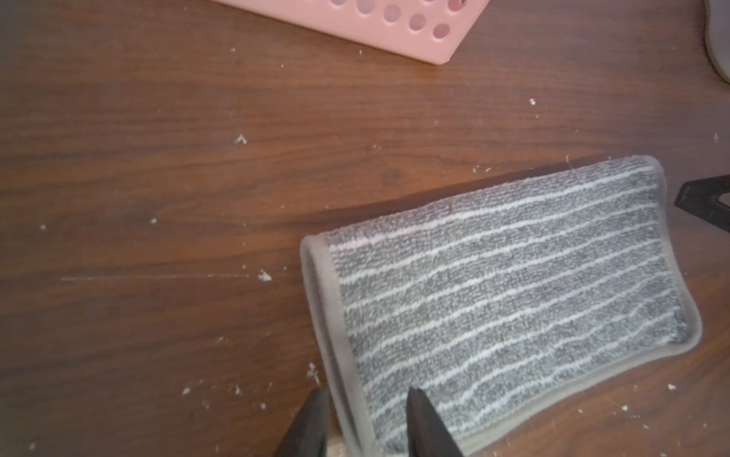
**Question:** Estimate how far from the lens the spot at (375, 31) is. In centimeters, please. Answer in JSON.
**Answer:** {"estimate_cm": 15.0}

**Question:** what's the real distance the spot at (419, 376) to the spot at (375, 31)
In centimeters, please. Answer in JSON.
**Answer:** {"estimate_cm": 18.1}

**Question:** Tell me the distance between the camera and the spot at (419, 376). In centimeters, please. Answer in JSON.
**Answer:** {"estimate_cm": 12.9}

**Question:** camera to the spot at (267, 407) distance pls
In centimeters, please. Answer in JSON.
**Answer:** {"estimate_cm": 11.9}

